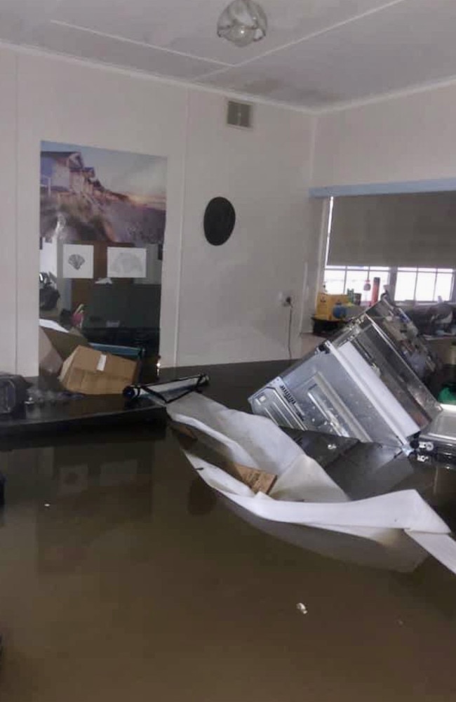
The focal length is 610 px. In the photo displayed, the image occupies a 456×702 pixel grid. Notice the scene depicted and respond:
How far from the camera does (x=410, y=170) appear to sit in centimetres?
319

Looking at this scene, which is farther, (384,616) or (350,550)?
(350,550)

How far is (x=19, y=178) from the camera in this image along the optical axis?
2889 millimetres

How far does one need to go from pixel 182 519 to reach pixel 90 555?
270mm

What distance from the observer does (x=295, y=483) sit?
1718 mm

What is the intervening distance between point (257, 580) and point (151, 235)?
7.73 ft

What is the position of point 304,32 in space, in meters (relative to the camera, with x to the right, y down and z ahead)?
(0.30, -1.24, 2.38)

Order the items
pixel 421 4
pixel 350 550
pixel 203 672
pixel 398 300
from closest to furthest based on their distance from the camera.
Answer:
1. pixel 203 672
2. pixel 350 550
3. pixel 421 4
4. pixel 398 300

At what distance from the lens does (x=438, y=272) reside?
4102mm

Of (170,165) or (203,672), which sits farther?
(170,165)

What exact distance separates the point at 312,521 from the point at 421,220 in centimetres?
292

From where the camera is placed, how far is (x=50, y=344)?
9.97 ft

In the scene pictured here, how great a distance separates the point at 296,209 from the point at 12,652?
10.5 ft

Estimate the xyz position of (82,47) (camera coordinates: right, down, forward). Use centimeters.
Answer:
(-66, -137, 274)

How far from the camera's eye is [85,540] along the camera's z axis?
139cm

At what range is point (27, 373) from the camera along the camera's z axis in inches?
120

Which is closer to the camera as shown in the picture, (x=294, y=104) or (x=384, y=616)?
(x=384, y=616)

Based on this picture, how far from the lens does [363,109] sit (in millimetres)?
3434

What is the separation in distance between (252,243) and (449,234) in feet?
4.49

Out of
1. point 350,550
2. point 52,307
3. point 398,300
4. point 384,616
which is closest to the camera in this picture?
point 384,616

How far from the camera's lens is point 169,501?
162 centimetres

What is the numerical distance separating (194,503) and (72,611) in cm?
53

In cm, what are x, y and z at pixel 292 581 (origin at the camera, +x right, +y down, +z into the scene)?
(13, 48, 127)
